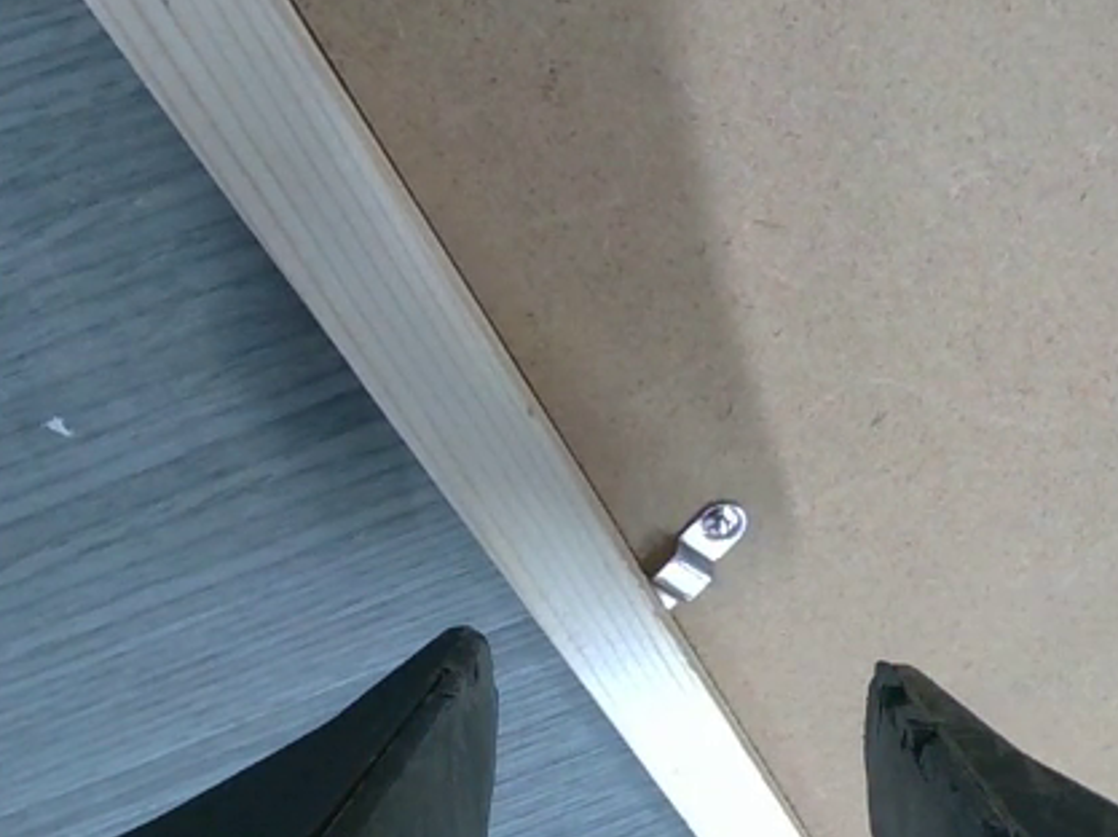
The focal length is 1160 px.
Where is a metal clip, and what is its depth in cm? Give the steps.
Pixel: (682, 578)
Endpoints: (663, 602), (733, 504)
Span in the image = √((733 - 663)² + (602 - 504)²) = 120 px
Actual span ≈ 1.9 cm
Distance = focal length · actual span / span in the image = 1160 · 1.9 / 120 = 18.4 cm
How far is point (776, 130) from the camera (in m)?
0.143
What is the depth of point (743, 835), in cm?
20.8
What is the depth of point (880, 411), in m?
0.172
